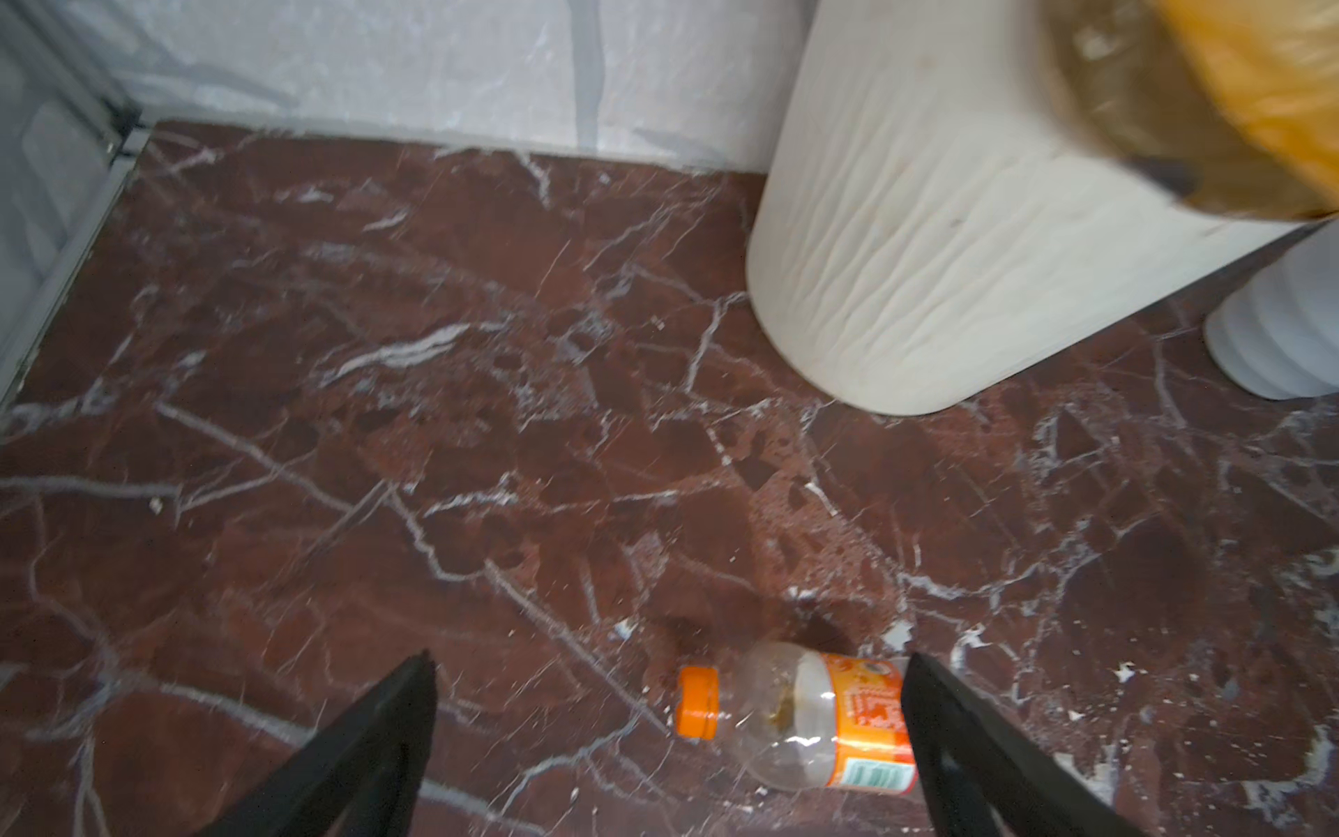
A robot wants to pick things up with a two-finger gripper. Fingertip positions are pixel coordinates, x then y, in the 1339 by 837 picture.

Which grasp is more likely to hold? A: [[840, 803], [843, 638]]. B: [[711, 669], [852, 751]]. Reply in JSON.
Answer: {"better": "A", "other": "too_narrow"}

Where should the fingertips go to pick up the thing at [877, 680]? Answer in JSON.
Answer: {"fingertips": [[780, 813], [781, 620]]}

